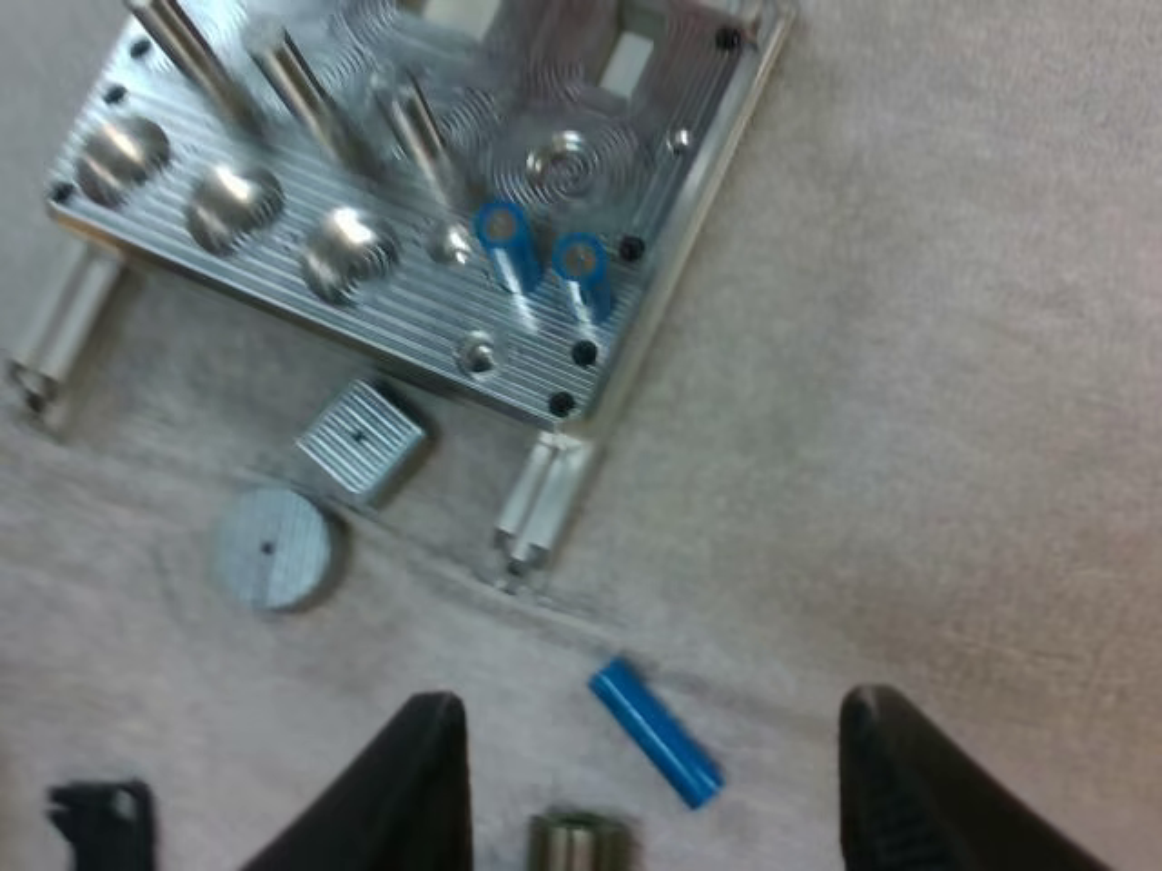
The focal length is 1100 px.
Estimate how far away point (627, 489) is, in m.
0.474
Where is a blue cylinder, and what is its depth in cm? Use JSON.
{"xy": [692, 772], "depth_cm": 43.5}
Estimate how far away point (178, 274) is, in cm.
46.2
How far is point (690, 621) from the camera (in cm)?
46.1
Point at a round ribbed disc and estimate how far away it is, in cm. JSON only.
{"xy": [276, 545], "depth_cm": 45.1}
